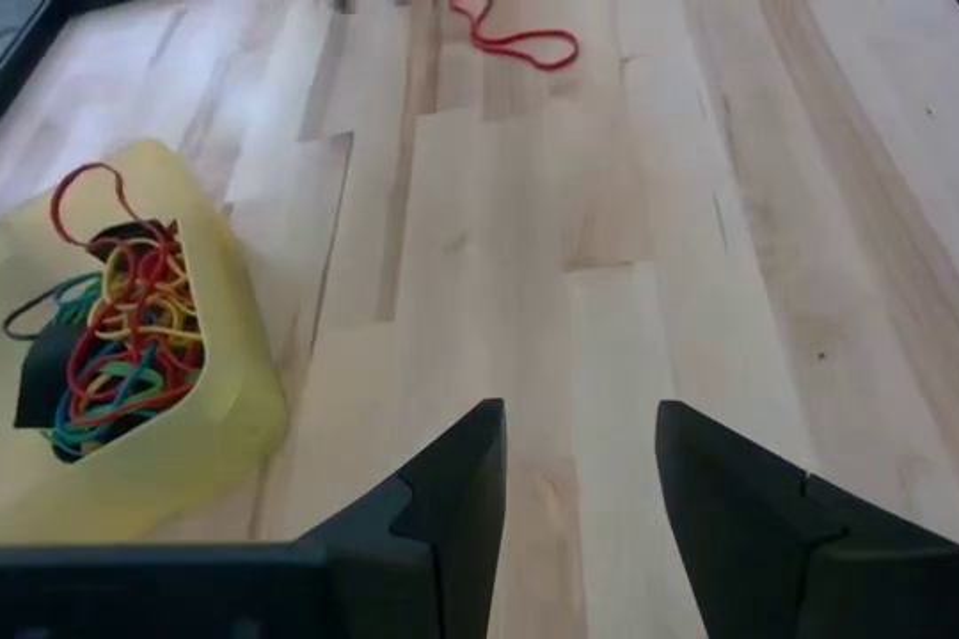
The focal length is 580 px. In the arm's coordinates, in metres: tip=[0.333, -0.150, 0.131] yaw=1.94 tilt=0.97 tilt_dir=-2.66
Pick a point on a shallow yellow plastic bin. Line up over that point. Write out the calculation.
Shallow yellow plastic bin: pixel (34, 499)
Spot straight below the gripper: (611, 571)
Error right in the picture ~ -0.205 m
Error up in the picture ~ 0.019 m
Picture right, in the arm's axes = (cos(yaw), sin(yaw)) = (cos(1.94), sin(1.94)) = (-0.361, 0.933)
Picture up, in the arm's axes = (-sin(yaw), cos(yaw)) = (-0.933, -0.361)
Move = error right * picture right + error up * picture up = -0.205 * (-0.361, 0.933) + 0.019 * (-0.933, -0.361) = (0.056, -0.198) m
New position = tip + move = (0.333, -0.150) + (0.056, -0.198) = (0.389, -0.348) m
Distance to move = sqrt(0.056**2 + (-0.198)**2) = 0.206 m
Lined up to begin with (within 0.02 m)? 0.206 >= 0.02, so no
